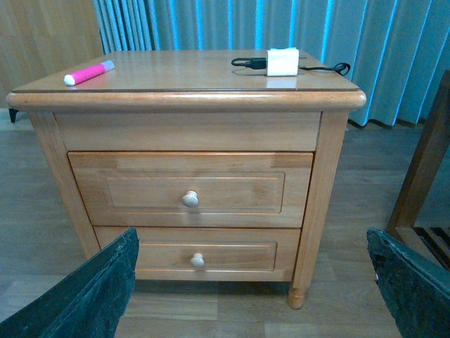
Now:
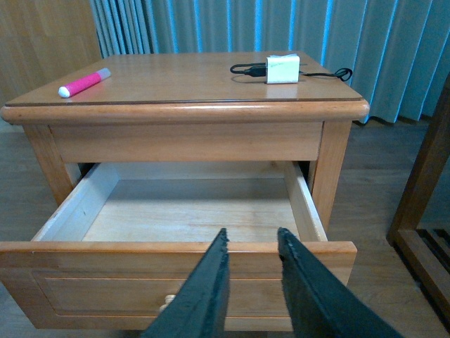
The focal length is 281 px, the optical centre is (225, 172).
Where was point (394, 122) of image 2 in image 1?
[392, 124]
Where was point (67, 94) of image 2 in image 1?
[72, 82]
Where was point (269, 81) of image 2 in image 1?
[269, 73]
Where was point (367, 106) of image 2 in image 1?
[364, 97]
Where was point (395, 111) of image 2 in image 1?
[394, 114]
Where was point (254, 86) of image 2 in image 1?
[254, 78]
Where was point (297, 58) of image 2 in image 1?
[297, 51]
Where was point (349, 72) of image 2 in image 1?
[347, 66]
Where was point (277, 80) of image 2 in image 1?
[277, 73]
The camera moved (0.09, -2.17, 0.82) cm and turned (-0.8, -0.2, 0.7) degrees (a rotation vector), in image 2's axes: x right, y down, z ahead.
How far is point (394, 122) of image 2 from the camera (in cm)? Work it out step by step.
Same point in image 1: (392, 124)
Lens distortion: small
With the camera's turn undone = (392, 124) rotated by (0.8, 0.2, -0.7) degrees = (393, 118)
Disparity in y = 118 - 122 = -4 px, too small to triangulate
Depth by eye ≈ 149.5 cm
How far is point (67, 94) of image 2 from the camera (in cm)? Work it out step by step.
Same point in image 1: (72, 82)
Lens distortion: small
With the camera's turn undone = (72, 82) rotated by (0.8, 0.2, -0.7) degrees = (71, 80)
Disparity in y = 80 - 94 = -14 px
Pixels from centre = 80 - 172 = -92 px
Depth = (focal length · move down - pixels from centre · move ahead) / disparity = (281 · (-2.17) - (-92) · 0.82) / (-14) = (-609.77 - (-75.44)) / (-14) = -534.33 / (-14) = 38.2 cm
